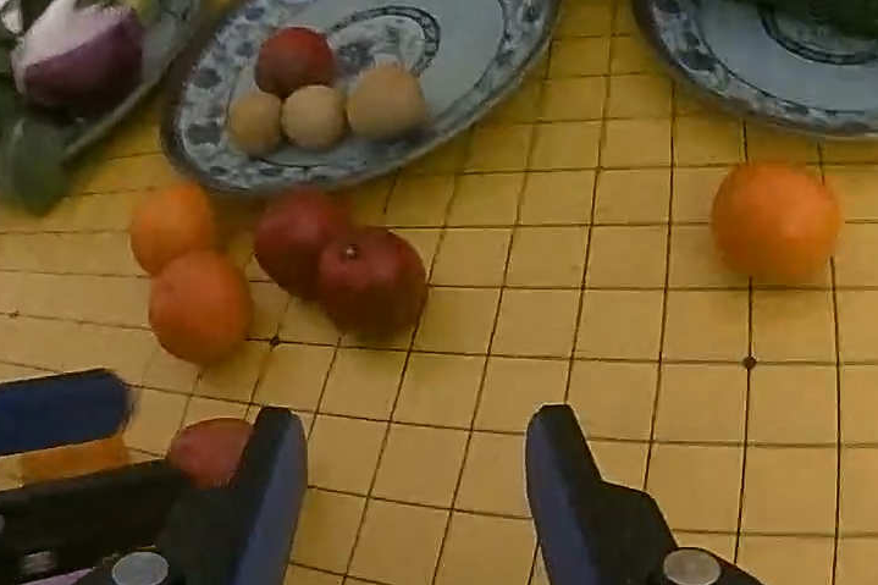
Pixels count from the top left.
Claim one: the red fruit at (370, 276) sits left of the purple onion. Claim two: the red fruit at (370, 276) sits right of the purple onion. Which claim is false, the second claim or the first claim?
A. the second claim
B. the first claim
B
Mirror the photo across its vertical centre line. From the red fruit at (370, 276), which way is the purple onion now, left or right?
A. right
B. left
A
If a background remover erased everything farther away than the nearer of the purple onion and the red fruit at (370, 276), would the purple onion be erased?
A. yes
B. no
A
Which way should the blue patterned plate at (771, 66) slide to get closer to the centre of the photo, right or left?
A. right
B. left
B
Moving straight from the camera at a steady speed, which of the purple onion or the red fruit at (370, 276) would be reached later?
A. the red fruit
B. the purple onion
B
